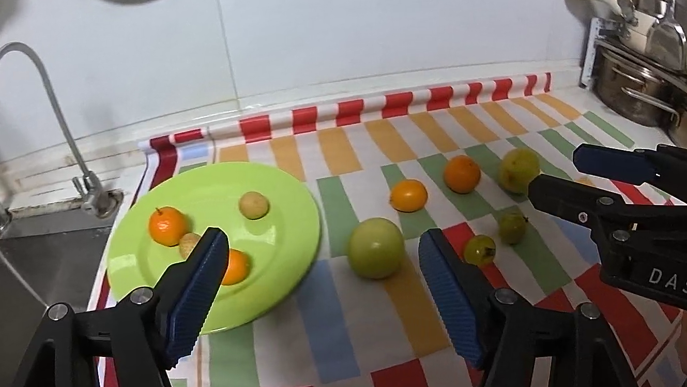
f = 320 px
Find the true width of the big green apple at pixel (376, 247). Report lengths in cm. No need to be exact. Approximately 5 centimeters.
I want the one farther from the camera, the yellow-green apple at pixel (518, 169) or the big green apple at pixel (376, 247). The yellow-green apple.
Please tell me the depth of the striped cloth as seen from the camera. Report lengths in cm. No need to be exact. Approximately 20 centimeters.
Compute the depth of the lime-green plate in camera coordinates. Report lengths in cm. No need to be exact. Approximately 31 centimeters.
